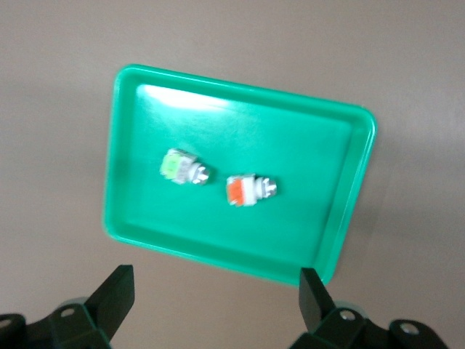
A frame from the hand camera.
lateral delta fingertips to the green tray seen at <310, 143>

Should be 111 mm to the right.

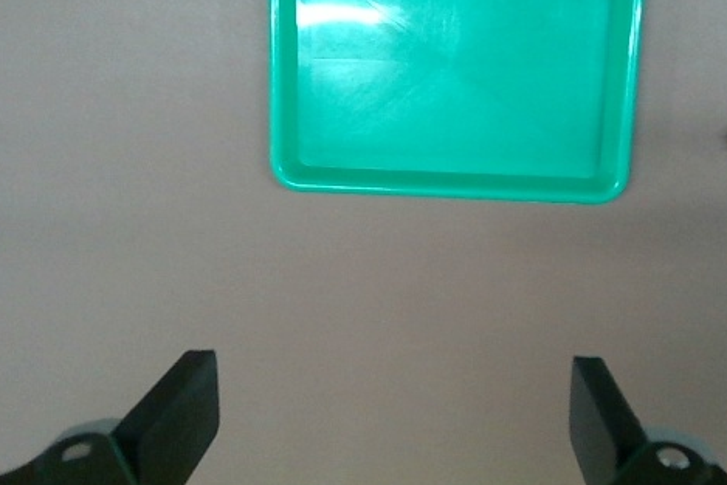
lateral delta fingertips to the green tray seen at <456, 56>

Should be 32 mm to the right.

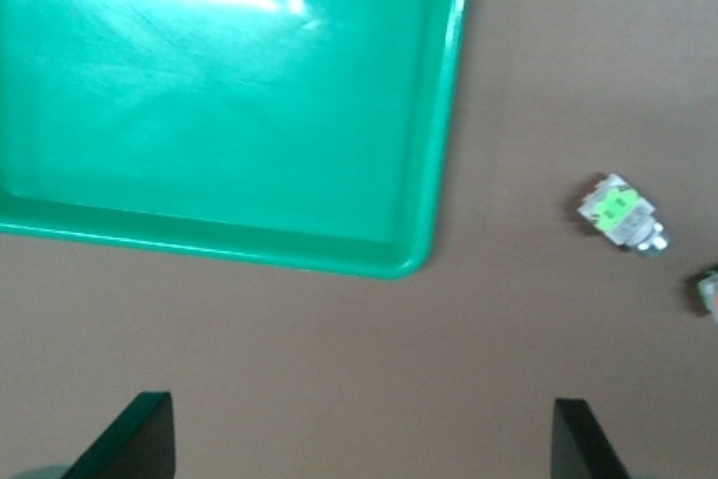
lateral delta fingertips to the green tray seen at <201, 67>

Should be 134 mm to the left.

